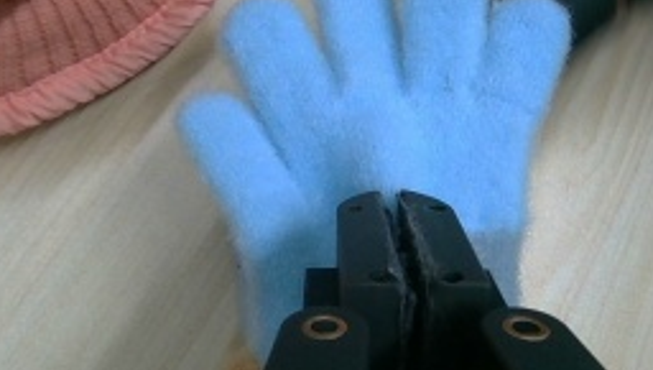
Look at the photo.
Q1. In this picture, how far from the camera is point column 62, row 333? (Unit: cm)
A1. about 13.5cm

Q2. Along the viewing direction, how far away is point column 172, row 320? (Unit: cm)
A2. about 14.1cm

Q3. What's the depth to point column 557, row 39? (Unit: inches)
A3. about 4.9in

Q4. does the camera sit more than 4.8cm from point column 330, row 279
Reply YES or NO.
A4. YES

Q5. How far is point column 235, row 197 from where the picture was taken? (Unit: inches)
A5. about 4.4in

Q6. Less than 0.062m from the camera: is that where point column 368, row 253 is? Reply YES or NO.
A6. NO

